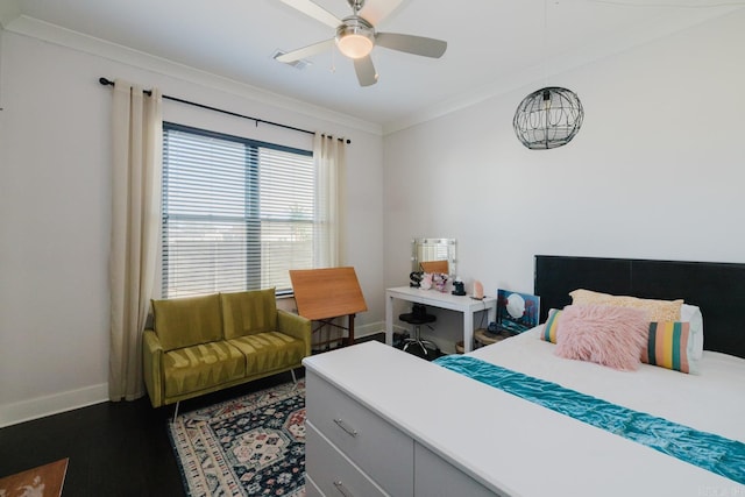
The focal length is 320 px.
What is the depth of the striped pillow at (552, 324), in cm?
221.5
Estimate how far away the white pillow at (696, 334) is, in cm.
185.5
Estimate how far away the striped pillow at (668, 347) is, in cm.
173.3
